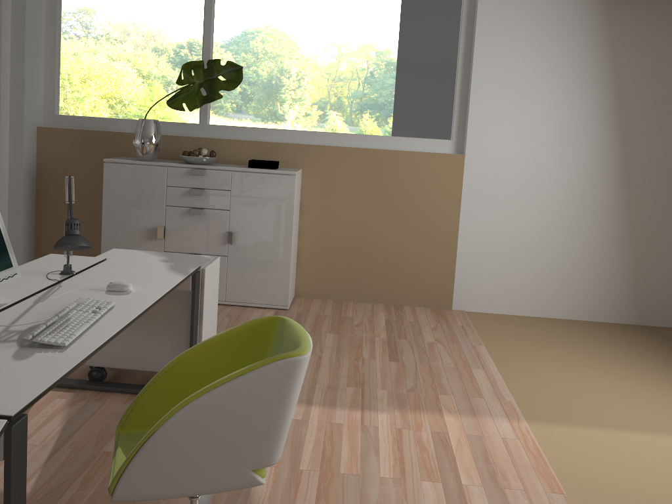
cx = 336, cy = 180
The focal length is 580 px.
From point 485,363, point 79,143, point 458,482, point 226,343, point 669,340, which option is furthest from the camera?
point 79,143

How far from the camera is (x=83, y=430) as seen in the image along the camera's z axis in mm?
2629

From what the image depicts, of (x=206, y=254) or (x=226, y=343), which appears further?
(x=206, y=254)

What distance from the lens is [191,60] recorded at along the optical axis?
491cm

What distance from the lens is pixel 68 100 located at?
4.99m

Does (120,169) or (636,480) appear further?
(120,169)

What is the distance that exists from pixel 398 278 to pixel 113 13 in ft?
10.8

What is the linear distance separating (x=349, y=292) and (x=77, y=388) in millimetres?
2374

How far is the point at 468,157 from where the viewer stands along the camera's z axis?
4.74 m

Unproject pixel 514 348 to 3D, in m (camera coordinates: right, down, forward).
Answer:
(1.25, 1.18, 4.04)

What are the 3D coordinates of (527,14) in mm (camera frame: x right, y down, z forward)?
(1536, -1327, 4621)

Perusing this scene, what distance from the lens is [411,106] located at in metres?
4.84

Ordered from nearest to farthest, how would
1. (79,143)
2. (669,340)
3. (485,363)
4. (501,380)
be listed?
(501,380) < (485,363) < (669,340) < (79,143)

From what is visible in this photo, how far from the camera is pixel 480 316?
4728 millimetres

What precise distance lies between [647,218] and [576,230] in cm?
57

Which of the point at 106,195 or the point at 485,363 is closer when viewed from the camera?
the point at 485,363

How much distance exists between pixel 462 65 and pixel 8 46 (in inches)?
145

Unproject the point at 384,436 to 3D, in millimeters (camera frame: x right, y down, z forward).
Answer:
(230, 1218, 2754)

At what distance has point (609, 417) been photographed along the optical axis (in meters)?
3.10

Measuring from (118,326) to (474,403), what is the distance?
2017 mm

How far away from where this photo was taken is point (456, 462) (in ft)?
8.43

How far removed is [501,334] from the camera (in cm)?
433

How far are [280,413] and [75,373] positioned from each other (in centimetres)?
209
